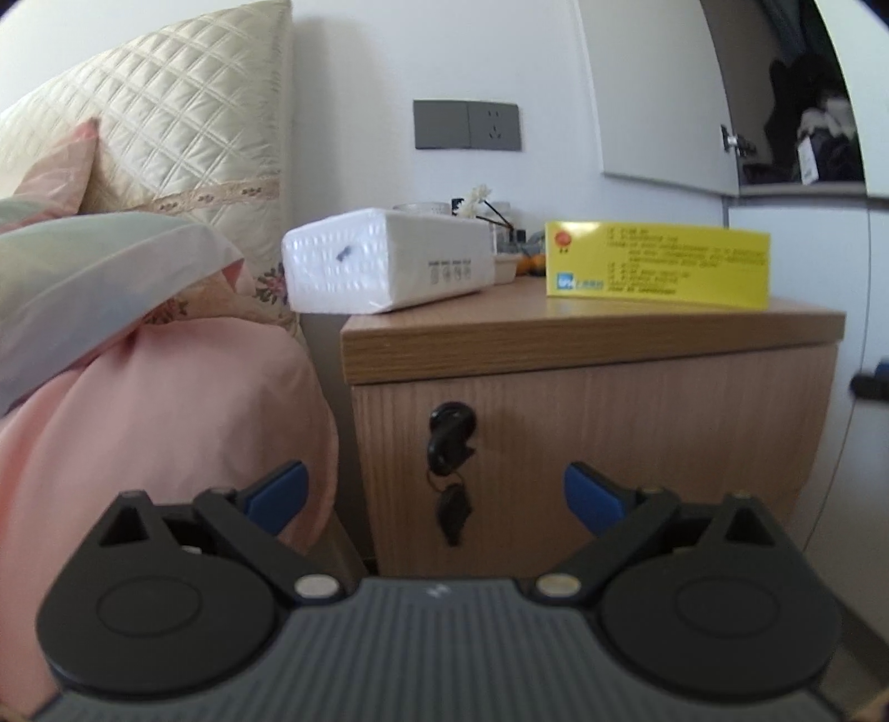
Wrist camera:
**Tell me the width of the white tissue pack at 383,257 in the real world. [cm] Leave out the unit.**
5.4

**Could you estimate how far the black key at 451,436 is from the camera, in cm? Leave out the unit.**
17.4

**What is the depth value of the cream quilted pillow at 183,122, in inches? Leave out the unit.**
14.7

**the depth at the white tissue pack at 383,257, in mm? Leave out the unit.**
208

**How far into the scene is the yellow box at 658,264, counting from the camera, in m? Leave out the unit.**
0.233

